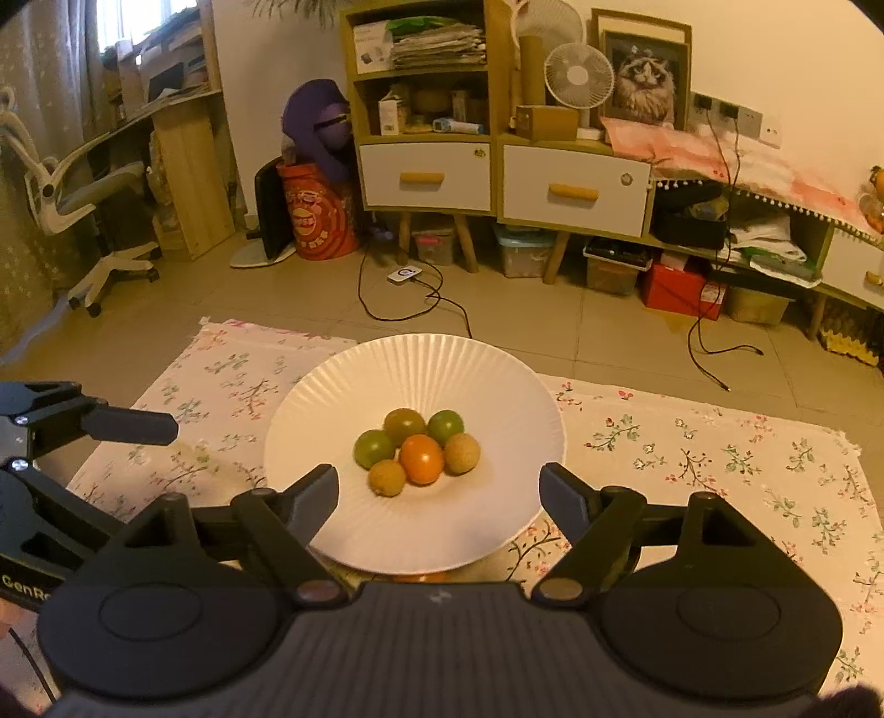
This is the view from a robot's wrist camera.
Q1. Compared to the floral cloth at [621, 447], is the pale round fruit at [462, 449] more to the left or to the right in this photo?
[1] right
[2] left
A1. [2]

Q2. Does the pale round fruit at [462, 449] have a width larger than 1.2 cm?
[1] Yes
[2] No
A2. [1]

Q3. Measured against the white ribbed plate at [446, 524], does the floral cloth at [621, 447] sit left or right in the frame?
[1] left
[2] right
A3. [2]

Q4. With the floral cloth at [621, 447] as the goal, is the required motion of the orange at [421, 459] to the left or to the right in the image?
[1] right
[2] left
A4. [1]

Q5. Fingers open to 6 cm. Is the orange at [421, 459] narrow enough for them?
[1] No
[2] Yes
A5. [2]

